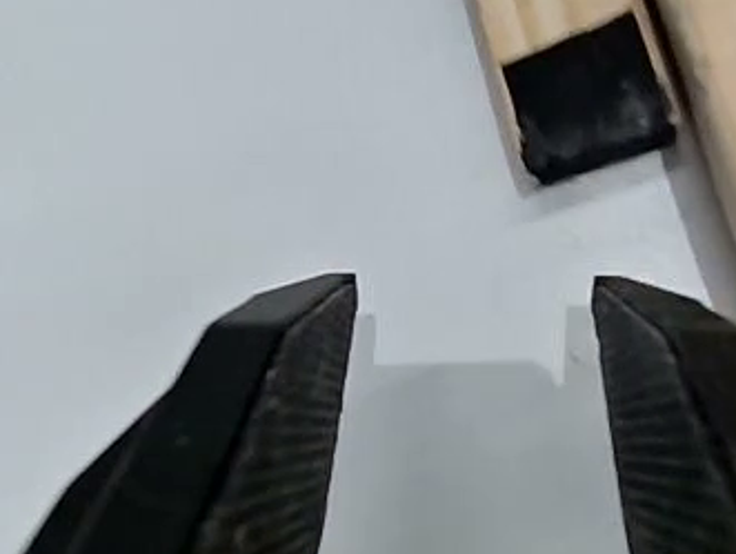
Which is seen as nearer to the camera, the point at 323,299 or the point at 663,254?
the point at 323,299

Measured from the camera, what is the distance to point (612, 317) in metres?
0.078

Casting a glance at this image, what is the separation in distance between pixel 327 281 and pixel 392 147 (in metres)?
0.055

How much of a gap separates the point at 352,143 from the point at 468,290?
0.132 ft

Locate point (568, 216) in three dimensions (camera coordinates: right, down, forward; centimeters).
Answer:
(3.7, -1.1, 12.0)

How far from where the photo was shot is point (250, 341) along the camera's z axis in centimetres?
7.3

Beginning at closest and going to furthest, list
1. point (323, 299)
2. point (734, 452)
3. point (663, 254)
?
1. point (734, 452)
2. point (323, 299)
3. point (663, 254)

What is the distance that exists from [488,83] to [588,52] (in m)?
0.024

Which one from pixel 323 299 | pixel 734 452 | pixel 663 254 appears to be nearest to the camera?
pixel 734 452

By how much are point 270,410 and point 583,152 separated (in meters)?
0.072

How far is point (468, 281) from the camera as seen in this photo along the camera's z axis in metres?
0.125

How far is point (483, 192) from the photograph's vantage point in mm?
128

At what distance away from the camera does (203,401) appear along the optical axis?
0.220ft

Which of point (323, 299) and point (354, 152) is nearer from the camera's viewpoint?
point (323, 299)

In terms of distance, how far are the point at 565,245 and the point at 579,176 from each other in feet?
0.042

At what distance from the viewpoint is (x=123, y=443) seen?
2.60 inches

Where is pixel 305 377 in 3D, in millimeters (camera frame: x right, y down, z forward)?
(-7, 11, 77)

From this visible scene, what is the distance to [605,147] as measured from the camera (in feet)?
0.361

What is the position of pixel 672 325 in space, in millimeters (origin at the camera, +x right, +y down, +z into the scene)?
(32, 5, 68)

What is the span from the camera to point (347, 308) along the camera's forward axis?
90mm

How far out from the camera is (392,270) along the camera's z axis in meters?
0.131

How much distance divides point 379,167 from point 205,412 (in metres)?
0.081
